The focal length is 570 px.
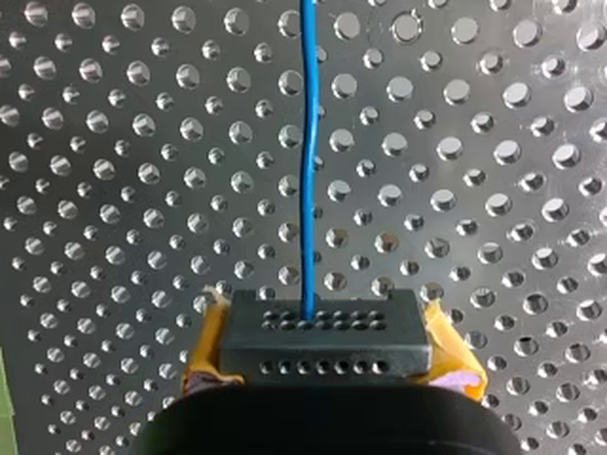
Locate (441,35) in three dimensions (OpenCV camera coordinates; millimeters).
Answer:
(47, -65, 195)

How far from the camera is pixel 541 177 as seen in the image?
0.680ft

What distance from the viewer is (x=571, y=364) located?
0.23 metres

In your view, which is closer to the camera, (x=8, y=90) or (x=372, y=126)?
(x=372, y=126)

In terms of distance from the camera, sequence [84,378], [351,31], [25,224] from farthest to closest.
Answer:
[84,378]
[25,224]
[351,31]

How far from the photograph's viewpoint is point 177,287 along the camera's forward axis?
10.19 inches

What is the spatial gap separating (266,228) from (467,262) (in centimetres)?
8.2

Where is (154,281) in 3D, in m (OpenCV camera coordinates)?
(-0.068, 0.025, 0.260)

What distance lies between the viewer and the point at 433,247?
22.9 cm

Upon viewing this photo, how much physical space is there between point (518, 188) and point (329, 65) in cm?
8.2

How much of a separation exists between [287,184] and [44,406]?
189 millimetres

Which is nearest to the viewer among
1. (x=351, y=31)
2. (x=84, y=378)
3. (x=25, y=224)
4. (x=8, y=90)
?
(x=351, y=31)

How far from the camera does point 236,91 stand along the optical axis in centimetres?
21.8

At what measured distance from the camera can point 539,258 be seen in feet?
0.72

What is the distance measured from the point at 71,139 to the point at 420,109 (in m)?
0.14

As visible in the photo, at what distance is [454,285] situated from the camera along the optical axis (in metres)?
0.23

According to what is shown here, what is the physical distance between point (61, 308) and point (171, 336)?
2.18 inches

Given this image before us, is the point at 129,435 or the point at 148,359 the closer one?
the point at 148,359

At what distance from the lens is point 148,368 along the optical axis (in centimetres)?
28.1

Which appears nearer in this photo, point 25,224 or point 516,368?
point 516,368

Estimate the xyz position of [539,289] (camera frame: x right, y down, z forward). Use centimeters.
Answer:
(9.3, 2.4, 22.2)

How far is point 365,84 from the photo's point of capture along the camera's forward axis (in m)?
0.21

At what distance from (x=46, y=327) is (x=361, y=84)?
19.5cm
